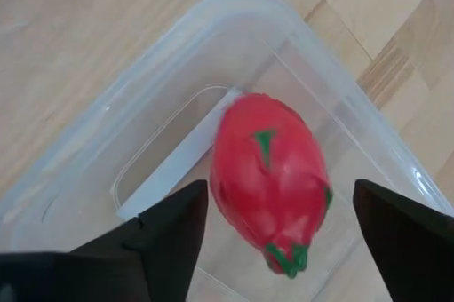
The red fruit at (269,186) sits 19 millimetres from the gripper's fingertips.
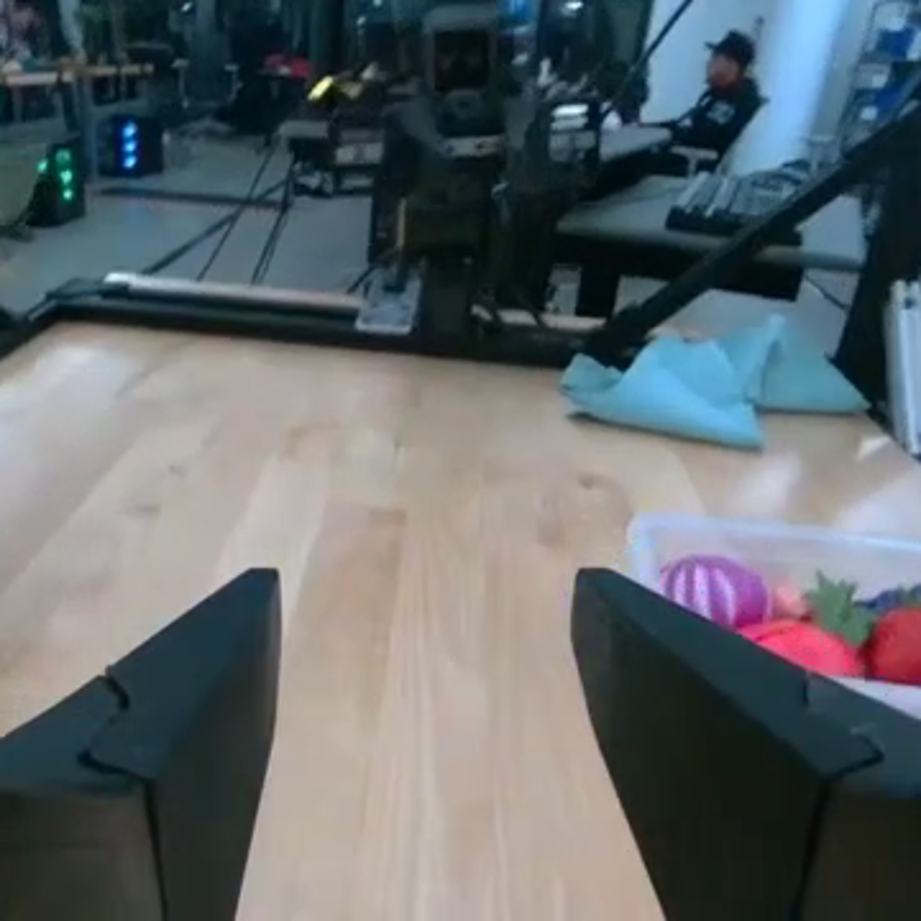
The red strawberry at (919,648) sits 306 millimetres from the gripper's fingertips.
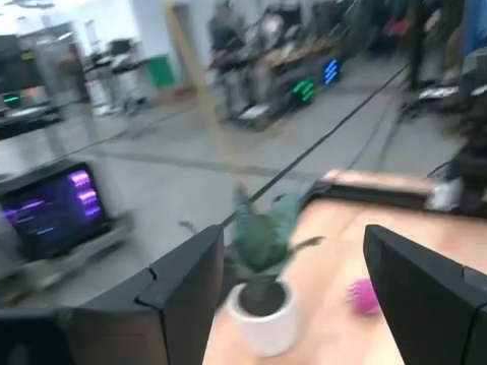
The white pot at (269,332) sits 384 millimetres from the gripper's fingertips.
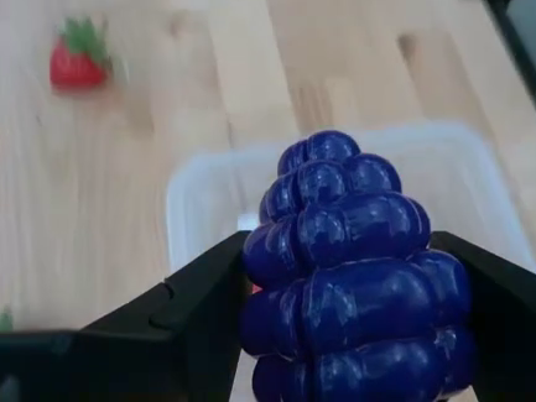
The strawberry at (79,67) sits 223 millimetres from the gripper's fingertips.
